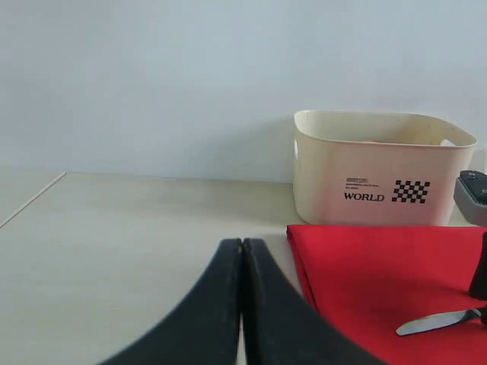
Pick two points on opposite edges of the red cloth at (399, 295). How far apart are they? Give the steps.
Real size ~ 17.7 cm
Edge pixels: (304, 295), (467, 295)
Size in pixels = 467 - 304 = 163 px
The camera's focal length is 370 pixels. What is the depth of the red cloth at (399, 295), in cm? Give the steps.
Depth = focal length * real size / size in pixels = 370 * 17.7 / 163 = 40.2 cm
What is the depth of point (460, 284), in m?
0.427
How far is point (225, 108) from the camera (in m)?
0.643
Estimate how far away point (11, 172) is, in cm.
70.6
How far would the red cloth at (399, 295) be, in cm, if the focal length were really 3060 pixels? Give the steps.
Depth = focal length * real size / size in pixels = 3060 * 17.7 / 163 = 332.3 cm
